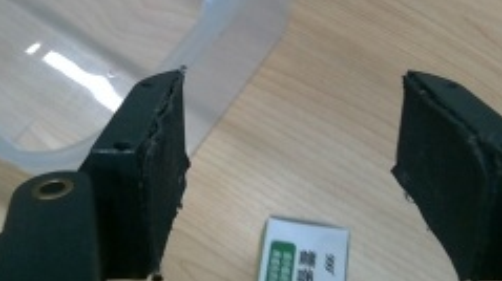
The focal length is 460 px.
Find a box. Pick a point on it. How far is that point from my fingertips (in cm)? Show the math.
Where the fingertips would meet: at (289, 102), depth ~ 11.2 cm
Box: at (301, 277), depth ~ 14.4 cm
Forward = object depth - fingertip depth = 14.4 - 11.2 = 3.2 cm
Right of the fingertips ~ 0.6 cm
Down from the fingertips ~ 5.8 cm
Straight-line distance = sqrt(forward**2 + right**2 + down**2) = sqrt(3.2**2 + 0.6**2 + 5.8**2) = 6.7 cm
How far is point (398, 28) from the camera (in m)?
0.302
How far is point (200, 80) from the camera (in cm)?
22.8
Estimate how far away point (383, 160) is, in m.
0.258
